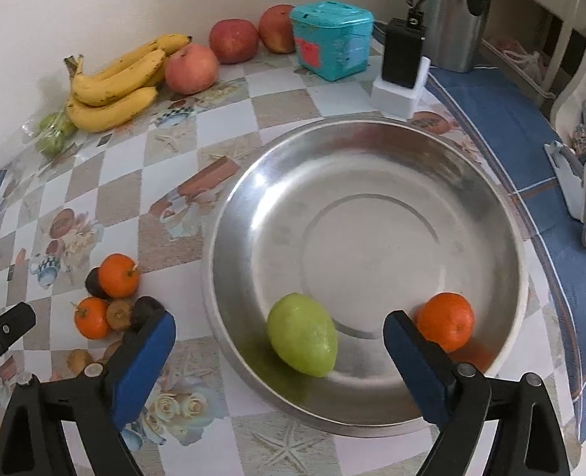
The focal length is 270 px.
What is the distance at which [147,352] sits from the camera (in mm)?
78

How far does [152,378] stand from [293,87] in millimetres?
312

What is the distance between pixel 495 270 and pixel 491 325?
0.044 meters

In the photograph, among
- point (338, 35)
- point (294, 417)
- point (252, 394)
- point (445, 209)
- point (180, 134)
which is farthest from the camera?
point (180, 134)

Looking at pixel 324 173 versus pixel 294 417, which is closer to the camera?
pixel 294 417

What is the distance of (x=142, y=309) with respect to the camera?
17.5 centimetres

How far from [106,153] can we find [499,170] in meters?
0.457

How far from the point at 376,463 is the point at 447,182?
0.728 ft

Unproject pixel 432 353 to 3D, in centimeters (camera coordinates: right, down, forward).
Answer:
(4.8, 3.9, 7.8)

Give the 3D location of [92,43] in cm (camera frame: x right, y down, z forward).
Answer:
(-32.7, -32.8, 27.1)

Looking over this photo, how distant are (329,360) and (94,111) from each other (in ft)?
1.361

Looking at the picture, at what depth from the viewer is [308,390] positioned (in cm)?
14.8

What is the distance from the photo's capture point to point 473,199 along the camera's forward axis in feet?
0.611

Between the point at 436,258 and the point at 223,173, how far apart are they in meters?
0.196

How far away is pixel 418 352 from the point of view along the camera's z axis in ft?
0.266

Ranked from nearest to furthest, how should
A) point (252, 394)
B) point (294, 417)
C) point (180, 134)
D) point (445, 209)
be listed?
1. point (294, 417)
2. point (252, 394)
3. point (445, 209)
4. point (180, 134)

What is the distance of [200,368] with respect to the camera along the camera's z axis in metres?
0.171

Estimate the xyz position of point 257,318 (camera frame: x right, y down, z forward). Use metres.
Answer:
(-0.023, 0.054, 0.177)

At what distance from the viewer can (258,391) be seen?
0.134 metres

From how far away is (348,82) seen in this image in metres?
0.286

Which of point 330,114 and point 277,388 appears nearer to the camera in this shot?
point 277,388

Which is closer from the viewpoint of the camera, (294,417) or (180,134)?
(294,417)

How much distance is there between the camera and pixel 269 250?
0.666ft
